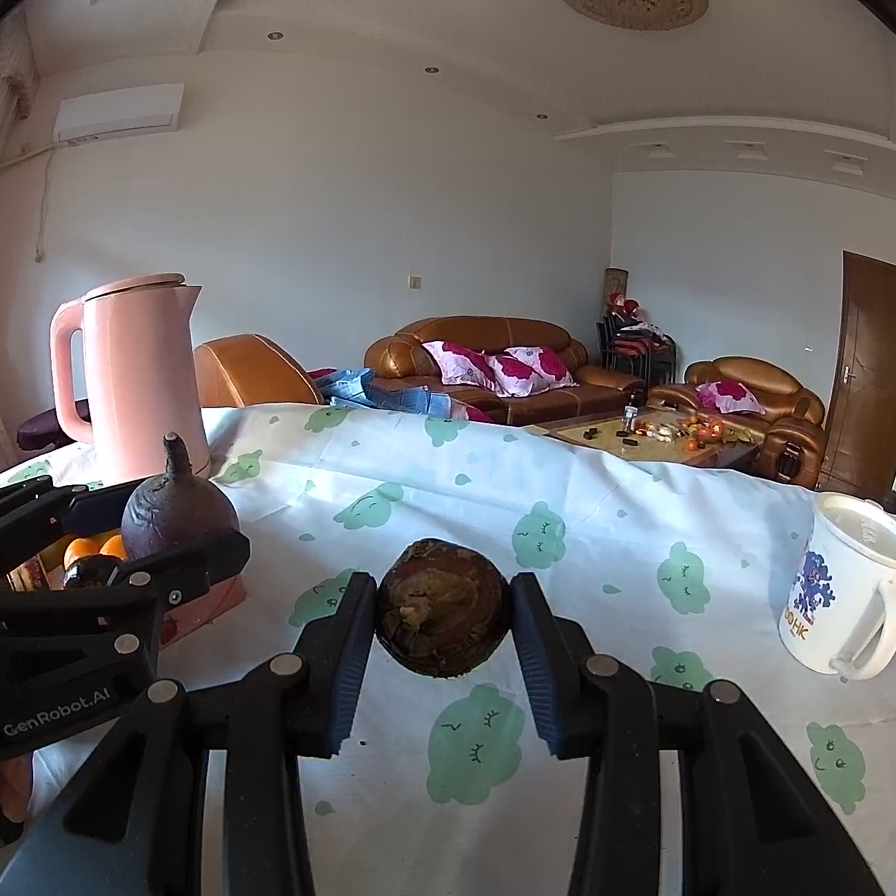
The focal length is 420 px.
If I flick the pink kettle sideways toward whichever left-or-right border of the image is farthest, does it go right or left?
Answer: Right
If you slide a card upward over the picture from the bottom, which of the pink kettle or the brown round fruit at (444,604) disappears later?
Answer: The pink kettle
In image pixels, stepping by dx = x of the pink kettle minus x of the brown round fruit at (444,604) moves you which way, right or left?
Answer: Left
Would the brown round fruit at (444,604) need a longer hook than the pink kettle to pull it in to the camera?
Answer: No
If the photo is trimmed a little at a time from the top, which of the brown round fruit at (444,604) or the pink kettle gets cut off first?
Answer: The pink kettle
